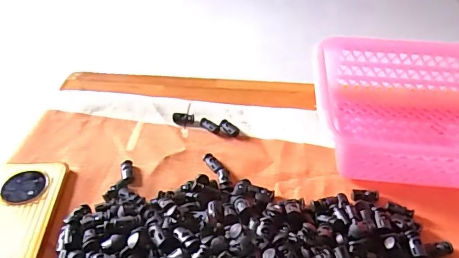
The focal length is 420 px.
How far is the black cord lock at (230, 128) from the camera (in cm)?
51.9
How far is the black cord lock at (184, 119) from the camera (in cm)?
53.1
